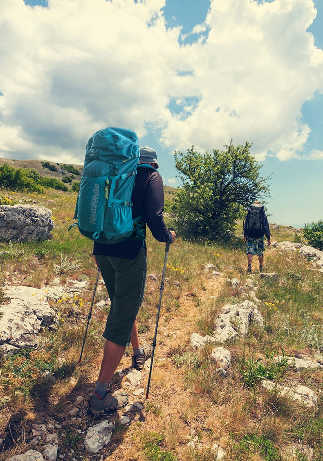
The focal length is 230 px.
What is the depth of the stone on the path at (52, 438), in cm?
219.5
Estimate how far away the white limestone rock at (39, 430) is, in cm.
224.8
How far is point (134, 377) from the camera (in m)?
3.21
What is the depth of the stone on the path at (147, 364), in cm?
345.9
